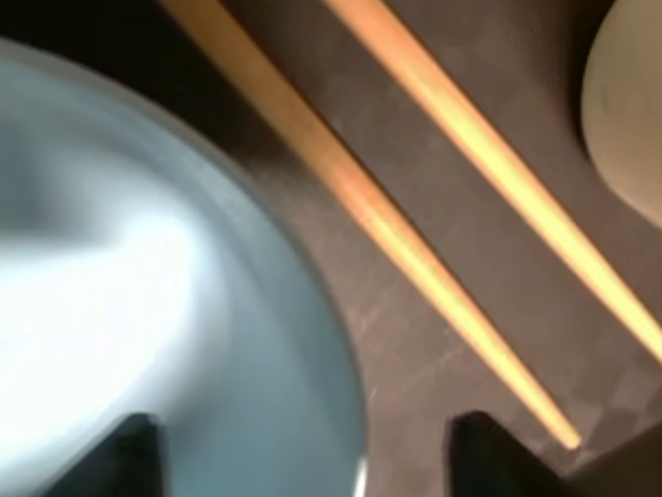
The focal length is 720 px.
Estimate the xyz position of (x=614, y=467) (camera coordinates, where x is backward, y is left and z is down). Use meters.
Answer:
(-0.187, -0.071, 0.055)

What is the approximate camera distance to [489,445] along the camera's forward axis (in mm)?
85

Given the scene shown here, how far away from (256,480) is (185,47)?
7.3cm

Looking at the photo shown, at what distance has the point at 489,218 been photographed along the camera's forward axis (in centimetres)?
14.9

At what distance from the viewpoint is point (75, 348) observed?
0.130m

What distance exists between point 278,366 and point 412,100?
0.056 m

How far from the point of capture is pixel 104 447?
0.083 metres

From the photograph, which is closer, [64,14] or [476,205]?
[64,14]

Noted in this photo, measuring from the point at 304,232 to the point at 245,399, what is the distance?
0.110ft

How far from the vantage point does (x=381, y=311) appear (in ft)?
0.493

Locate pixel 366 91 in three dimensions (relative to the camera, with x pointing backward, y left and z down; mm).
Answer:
(-131, -6, -29)

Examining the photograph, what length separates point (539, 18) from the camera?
136 millimetres

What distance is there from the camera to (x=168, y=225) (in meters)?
0.124

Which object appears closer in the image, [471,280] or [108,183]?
[108,183]

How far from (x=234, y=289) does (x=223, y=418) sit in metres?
0.023

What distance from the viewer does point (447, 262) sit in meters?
0.150

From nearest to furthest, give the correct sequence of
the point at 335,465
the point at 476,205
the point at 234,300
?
the point at 335,465, the point at 234,300, the point at 476,205

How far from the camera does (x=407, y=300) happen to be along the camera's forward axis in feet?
0.496

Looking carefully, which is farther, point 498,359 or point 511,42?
point 498,359

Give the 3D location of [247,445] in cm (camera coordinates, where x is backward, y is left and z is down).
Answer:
(-12.3, 1.4, 3.3)

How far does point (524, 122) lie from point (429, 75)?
24 mm

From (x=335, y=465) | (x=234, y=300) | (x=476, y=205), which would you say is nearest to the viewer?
(x=335, y=465)

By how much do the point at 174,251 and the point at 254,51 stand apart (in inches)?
1.49
